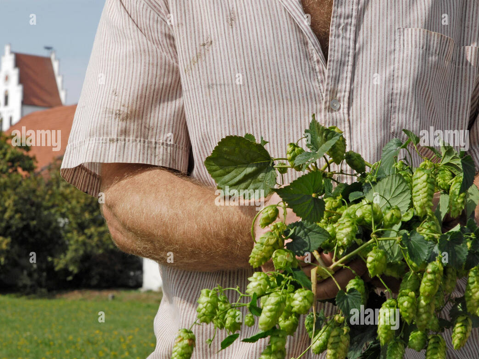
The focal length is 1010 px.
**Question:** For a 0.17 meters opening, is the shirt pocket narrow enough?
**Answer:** Yes.

